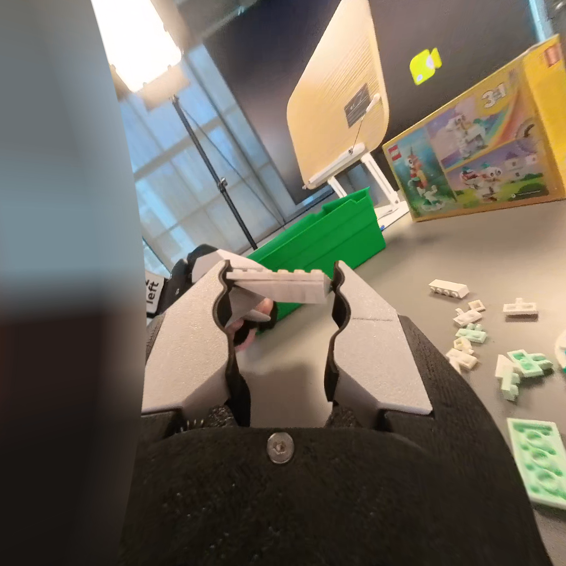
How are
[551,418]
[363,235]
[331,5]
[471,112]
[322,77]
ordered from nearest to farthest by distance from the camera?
[551,418] → [471,112] → [363,235] → [322,77] → [331,5]

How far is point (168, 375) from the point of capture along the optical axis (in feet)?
0.23

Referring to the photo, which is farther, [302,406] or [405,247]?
[405,247]

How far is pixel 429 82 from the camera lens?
4.585 ft

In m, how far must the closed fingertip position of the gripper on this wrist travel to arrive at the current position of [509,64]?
0.29

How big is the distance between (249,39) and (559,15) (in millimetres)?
1354

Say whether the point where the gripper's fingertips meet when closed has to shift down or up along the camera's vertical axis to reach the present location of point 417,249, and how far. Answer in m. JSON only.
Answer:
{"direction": "up", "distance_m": 0.034}

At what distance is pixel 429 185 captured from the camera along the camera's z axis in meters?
0.36

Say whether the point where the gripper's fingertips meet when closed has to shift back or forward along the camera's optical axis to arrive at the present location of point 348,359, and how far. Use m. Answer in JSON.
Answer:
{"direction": "back", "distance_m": 0.079}

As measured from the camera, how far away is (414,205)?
0.40 m

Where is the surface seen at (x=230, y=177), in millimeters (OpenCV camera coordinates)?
(-605, -1229, 2762)

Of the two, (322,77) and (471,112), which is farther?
(322,77)

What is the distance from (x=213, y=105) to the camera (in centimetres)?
259.2

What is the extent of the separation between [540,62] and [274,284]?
32.3cm

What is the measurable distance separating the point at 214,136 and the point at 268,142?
165.4cm

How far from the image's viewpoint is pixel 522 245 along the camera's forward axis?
0.22 m

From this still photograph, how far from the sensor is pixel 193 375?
0.07 meters

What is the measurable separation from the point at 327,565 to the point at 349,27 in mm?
612

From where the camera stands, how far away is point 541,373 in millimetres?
125

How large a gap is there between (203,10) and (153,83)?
8.460ft

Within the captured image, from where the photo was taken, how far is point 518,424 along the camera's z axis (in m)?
0.11

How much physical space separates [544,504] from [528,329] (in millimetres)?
99

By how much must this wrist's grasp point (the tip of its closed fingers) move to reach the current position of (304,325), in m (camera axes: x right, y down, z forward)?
(0.030, 0.073, 0.177)

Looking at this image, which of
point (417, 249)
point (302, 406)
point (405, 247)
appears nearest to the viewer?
point (302, 406)

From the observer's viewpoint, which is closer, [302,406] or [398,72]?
[302,406]

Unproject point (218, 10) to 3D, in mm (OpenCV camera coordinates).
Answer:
(-640, -2707, 2359)

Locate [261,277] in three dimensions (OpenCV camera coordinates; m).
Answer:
(-0.011, -0.003, 0.119)
